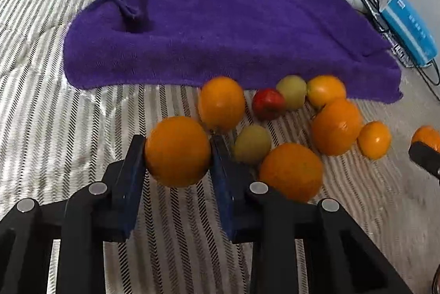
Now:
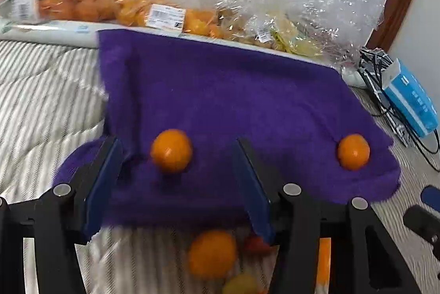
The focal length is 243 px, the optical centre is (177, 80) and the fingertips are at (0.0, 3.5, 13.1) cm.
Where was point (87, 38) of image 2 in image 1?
out of view
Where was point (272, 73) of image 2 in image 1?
out of view
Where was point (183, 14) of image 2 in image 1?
out of view
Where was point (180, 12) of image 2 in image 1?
out of view
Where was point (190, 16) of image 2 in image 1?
out of view
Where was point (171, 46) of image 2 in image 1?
out of view
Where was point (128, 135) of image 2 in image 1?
[137, 3]
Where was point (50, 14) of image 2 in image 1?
out of view
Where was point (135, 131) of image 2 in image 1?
[144, 3]
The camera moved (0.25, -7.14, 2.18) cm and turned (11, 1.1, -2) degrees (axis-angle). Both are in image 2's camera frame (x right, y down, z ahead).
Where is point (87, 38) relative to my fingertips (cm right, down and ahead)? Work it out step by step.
Match in image 1: out of view, so can't triangulate
Estimated depth ≈ 29.1 cm
Right of the camera ≈ -11.4 cm
Down from the camera ≈ -5.3 cm
From the fingertips = (right, down, depth) − fingertips = (-11.4, -5.3, 29.1) − (0.0, 3.5, 13.1) = (-11.4, -8.8, 16.0) cm
If I closed now, would that point be between the fingertips? no
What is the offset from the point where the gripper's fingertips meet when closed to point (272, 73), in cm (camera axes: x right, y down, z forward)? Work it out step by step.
Match in image 1: out of view, so can't triangulate
Estimated depth ≈ 32.1 cm
Right of the camera ≈ 13.3 cm
Down from the camera ≈ -1.0 cm
From the fingertips = (right, down, depth) − fingertips = (13.3, -1.0, 32.1) − (0.0, 3.5, 13.1) = (13.3, -4.5, 19.0) cm
If I closed now, would that point be between the fingertips? no
